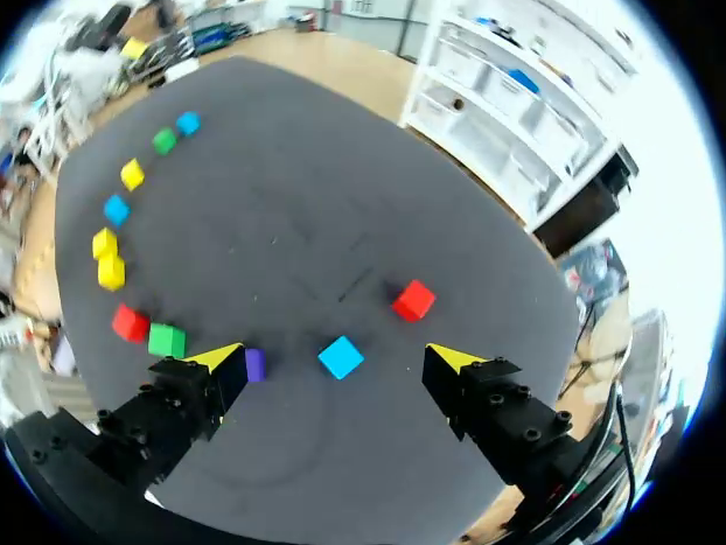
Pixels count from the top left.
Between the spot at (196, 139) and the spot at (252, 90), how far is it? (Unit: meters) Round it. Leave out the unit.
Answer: 0.19
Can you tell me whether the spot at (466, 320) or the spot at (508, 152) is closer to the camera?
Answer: spot at (466, 320)
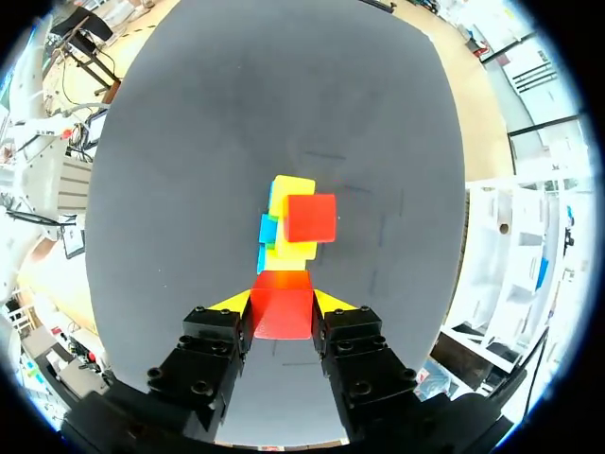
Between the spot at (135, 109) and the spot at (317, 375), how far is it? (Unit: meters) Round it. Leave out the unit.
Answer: 0.52
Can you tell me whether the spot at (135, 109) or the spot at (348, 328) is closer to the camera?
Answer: spot at (348, 328)
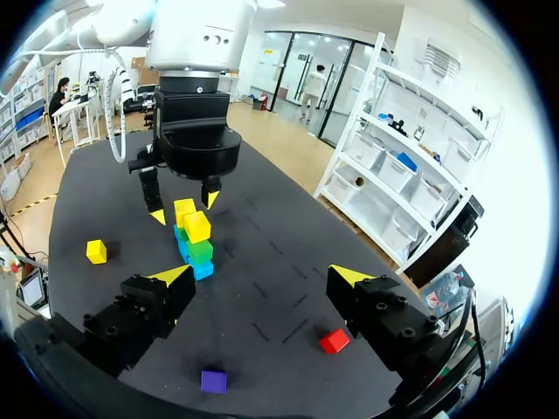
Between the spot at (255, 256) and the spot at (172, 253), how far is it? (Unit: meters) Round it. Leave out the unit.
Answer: 0.15
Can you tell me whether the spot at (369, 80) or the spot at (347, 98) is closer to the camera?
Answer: spot at (369, 80)
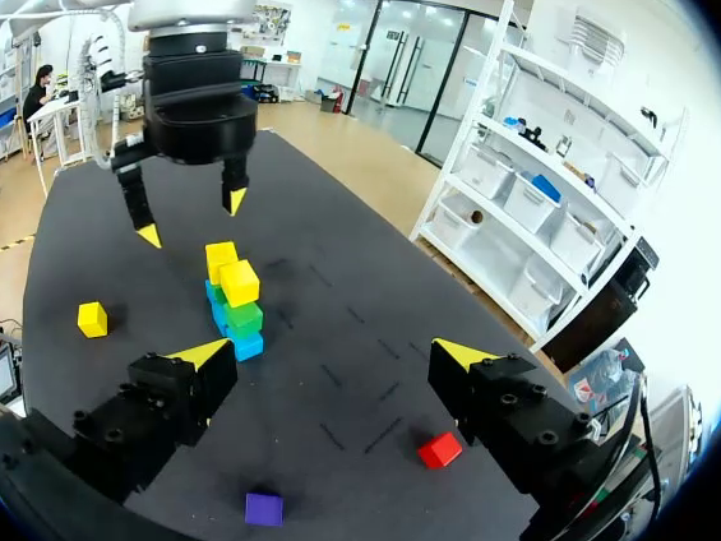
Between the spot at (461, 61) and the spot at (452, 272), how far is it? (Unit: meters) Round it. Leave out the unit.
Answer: 2.48
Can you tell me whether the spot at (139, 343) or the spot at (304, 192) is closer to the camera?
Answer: spot at (139, 343)
